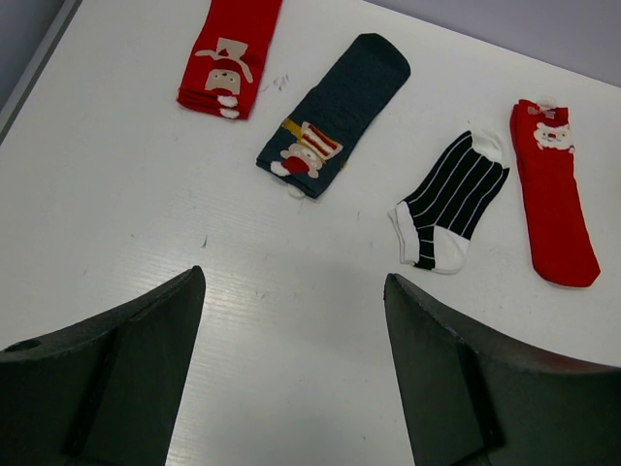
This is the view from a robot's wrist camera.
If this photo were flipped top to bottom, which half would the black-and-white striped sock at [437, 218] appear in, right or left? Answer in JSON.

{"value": "right"}

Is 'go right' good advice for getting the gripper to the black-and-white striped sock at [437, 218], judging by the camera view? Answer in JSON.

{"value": "yes"}

